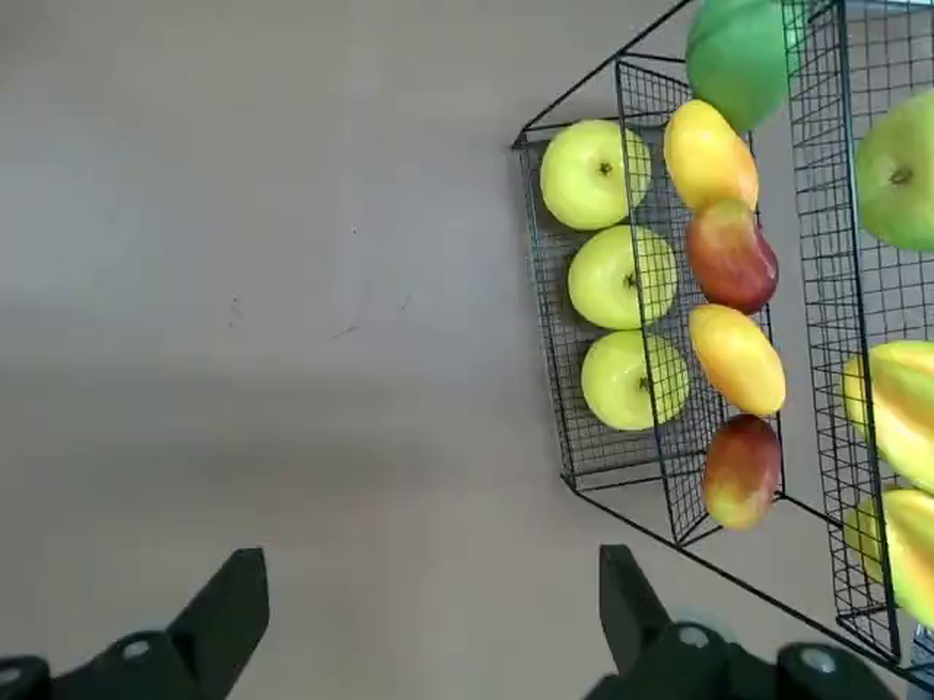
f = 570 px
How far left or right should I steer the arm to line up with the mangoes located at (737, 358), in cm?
For the mangoes located at (737, 358): 22.9 cm right.

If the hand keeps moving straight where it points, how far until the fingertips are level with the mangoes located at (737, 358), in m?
About 0.313 m, forward only.

